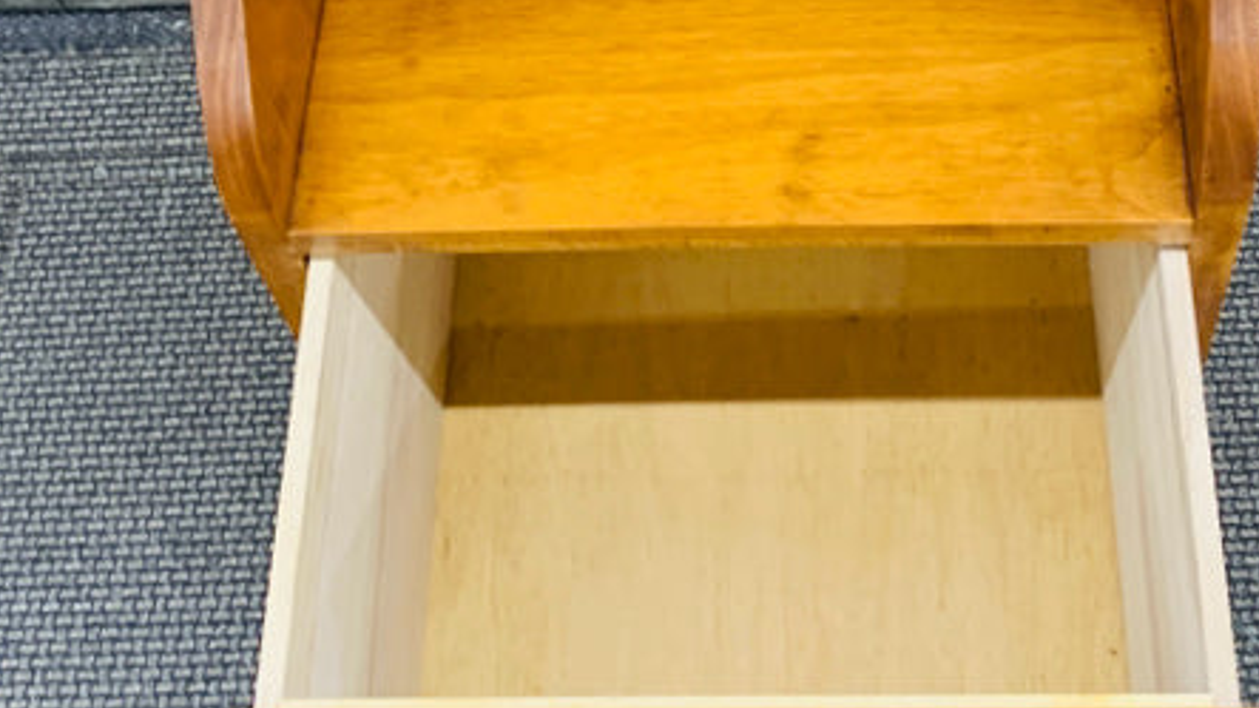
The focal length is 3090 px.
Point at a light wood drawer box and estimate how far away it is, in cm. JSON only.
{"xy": [754, 567], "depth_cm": 136.3}
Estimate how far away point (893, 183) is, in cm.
113.1
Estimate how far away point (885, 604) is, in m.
1.351
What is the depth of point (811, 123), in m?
1.145
